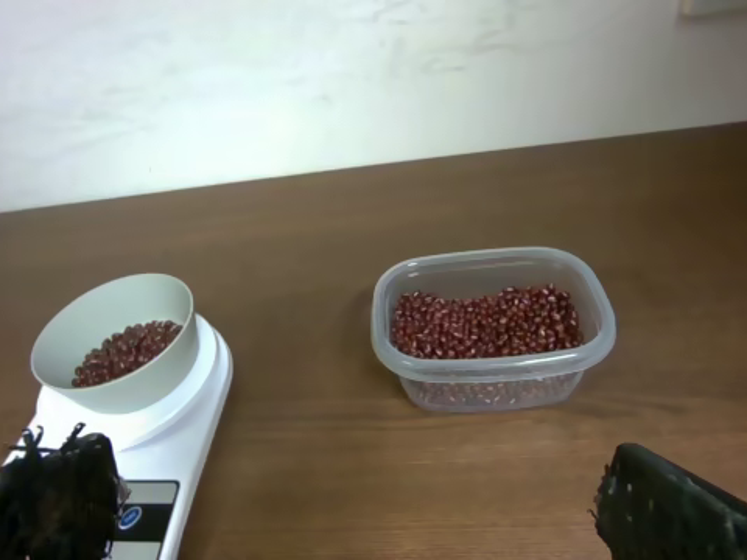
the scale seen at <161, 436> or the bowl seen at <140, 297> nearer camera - The scale
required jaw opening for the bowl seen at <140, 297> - 11.5 centimetres
